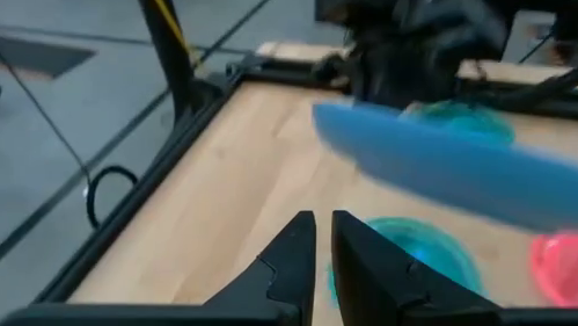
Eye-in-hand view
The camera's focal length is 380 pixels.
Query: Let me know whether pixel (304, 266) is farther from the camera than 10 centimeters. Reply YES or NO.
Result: NO
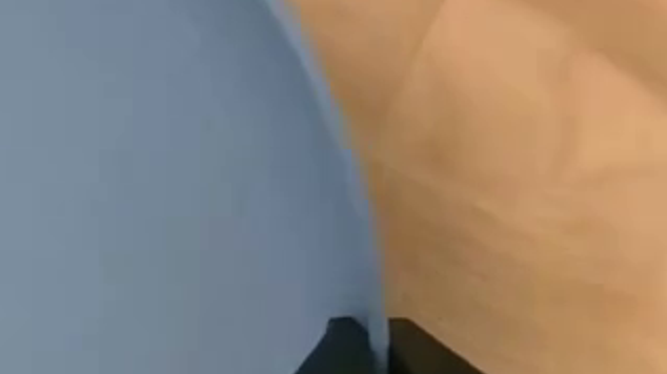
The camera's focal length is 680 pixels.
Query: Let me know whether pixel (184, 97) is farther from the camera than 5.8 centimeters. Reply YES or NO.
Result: YES
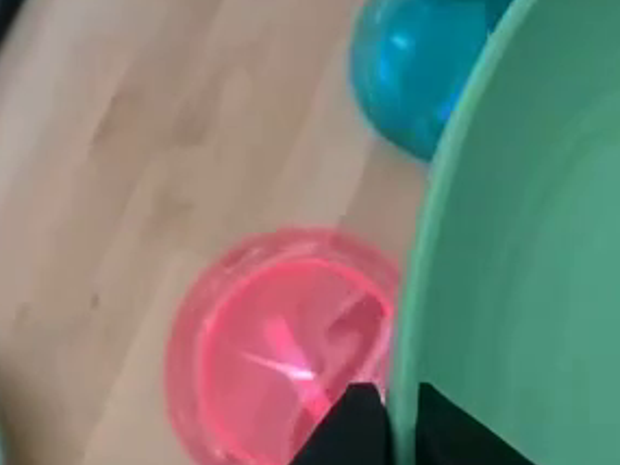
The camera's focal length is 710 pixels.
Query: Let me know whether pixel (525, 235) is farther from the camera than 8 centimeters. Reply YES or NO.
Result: YES
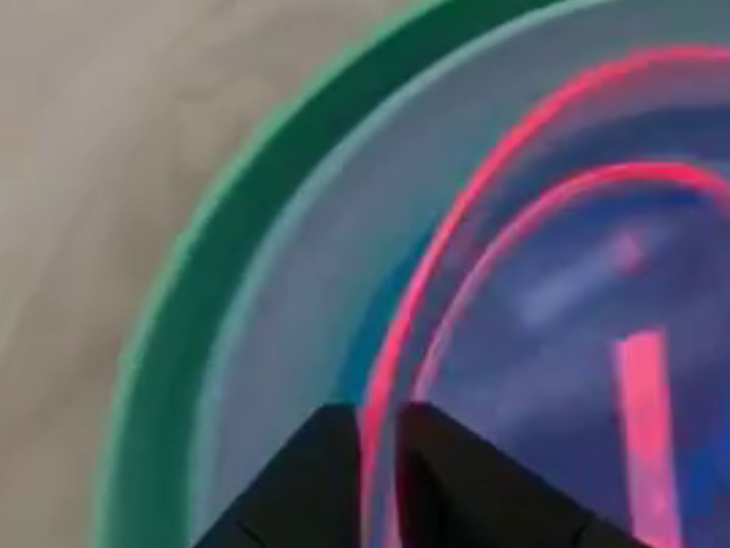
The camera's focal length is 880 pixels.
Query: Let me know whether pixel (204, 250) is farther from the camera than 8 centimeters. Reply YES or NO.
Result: YES
